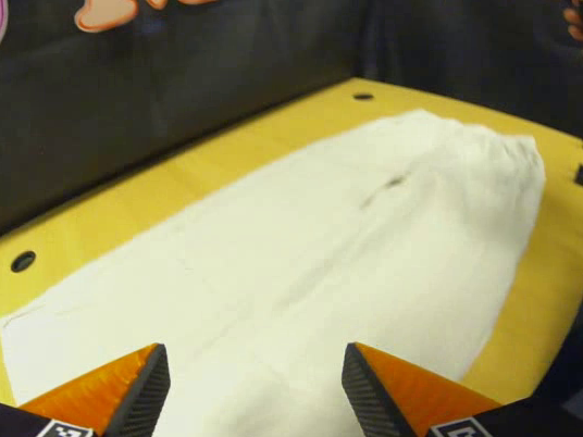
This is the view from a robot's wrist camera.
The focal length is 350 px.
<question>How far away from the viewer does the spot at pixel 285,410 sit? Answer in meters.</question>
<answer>approximately 0.254 m</answer>
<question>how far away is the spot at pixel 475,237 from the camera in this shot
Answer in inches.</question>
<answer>approximately 15.1 in</answer>
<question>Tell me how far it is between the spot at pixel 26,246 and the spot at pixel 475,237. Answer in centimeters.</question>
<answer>approximately 64.4 cm</answer>
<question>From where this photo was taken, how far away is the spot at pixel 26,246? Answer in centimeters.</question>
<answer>approximately 43.4 cm</answer>
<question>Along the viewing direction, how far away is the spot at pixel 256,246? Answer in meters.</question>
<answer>approximately 0.410 m</answer>
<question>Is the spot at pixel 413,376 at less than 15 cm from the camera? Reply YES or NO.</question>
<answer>YES</answer>
